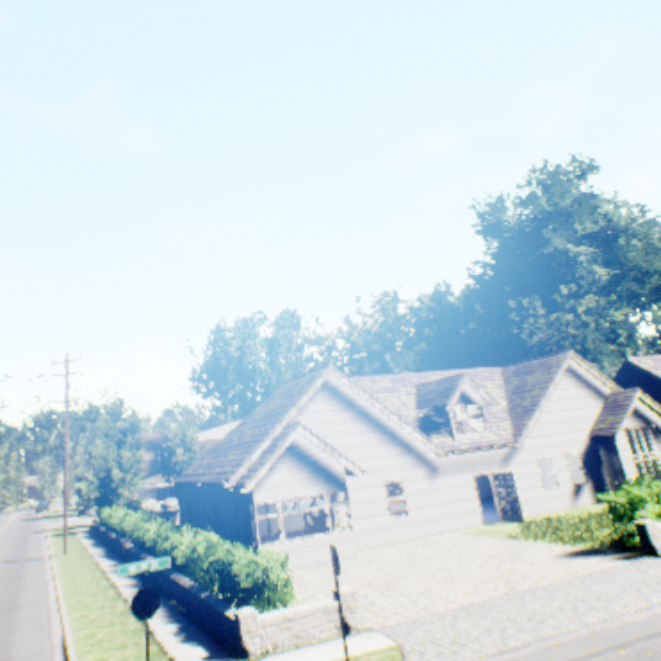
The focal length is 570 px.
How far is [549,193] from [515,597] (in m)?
64.3

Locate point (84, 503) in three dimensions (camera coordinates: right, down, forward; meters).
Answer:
(-31.39, 21.34, 72.57)

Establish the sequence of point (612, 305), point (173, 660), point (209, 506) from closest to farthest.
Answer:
point (173, 660), point (209, 506), point (612, 305)

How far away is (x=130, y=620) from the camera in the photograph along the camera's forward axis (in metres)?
17.6

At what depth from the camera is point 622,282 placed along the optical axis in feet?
265

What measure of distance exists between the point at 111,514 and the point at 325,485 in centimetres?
2226

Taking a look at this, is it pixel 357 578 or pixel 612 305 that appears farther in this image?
pixel 612 305

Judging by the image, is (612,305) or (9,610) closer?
(9,610)

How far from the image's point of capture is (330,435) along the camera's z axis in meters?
26.7

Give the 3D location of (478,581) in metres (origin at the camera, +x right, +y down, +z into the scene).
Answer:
(4.16, 7.19, 18.65)

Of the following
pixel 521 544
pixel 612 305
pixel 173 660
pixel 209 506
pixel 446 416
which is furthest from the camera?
pixel 612 305

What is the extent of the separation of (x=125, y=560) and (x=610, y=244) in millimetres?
72365

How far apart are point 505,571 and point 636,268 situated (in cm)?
7010

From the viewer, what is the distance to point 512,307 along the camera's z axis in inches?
2887

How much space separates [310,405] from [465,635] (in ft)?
44.9

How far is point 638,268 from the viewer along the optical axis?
78417 millimetres

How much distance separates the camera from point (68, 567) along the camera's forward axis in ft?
96.6

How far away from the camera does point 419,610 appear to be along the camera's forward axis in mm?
16271

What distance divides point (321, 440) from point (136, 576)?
9724 mm

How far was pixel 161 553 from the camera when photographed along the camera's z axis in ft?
77.5

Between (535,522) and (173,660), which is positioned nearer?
(173,660)

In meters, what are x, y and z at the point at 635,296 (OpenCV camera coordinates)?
(41.34, -5.45, 84.04)

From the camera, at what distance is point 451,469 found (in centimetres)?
2910
